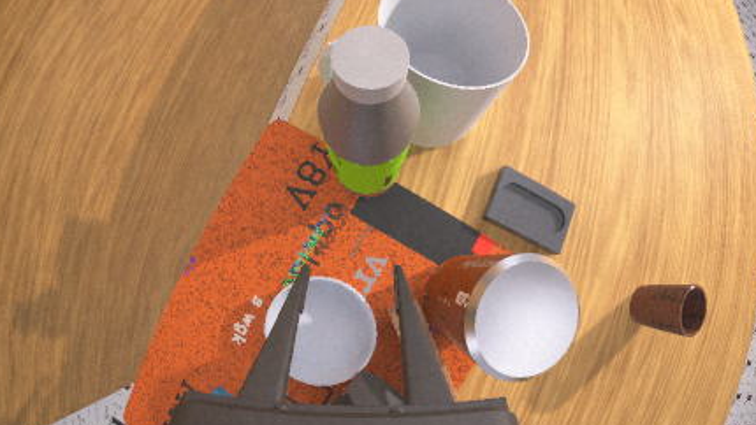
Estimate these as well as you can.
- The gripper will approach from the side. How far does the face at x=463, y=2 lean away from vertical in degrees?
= 1
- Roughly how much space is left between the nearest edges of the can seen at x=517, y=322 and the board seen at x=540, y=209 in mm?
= 32
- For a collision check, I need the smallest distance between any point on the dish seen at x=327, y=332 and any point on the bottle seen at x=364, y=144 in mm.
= 67
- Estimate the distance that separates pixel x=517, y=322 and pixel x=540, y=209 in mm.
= 156
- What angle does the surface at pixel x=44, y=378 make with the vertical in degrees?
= 0
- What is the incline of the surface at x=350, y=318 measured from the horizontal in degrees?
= 0
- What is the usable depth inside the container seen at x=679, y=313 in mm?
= 71
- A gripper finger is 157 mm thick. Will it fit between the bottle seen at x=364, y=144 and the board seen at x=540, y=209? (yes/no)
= No
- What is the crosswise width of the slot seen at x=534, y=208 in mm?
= 24
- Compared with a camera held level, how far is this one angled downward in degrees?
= 82
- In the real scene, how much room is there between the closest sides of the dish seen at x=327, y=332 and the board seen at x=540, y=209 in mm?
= 115
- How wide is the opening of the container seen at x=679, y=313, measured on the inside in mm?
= 41
